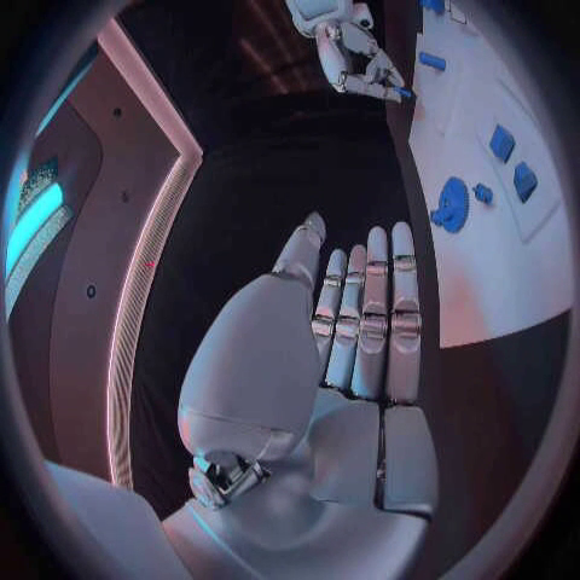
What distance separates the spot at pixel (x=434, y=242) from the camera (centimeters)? ~21.5 cm
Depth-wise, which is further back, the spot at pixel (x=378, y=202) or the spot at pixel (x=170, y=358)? The spot at pixel (x=170, y=358)
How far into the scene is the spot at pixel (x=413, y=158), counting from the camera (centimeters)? ~26.4 cm
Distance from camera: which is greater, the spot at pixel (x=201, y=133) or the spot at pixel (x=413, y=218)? The spot at pixel (x=201, y=133)
